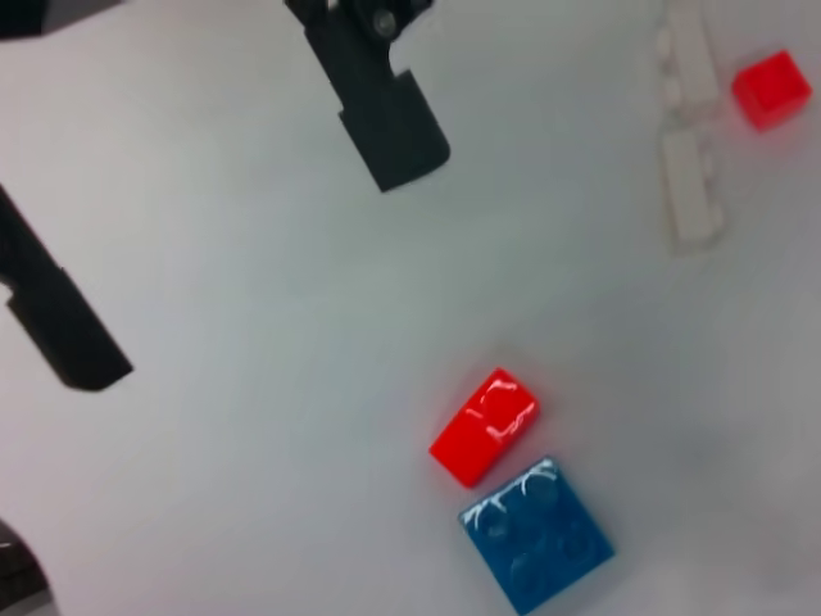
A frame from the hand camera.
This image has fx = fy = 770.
In the real world, the longest dimension of the red block at pixel x=485, y=425 is about 3.1 cm.
Relative to the camera, the blue block at pixel x=538, y=538 sits at a depth of 21.0 cm.
A string stretched from the red block at pixel x=485, y=425 to the blue block at pixel x=538, y=538 would measure 3.3 cm.
The image puts the red block at pixel x=485, y=425 at a depth of 21.3 cm.
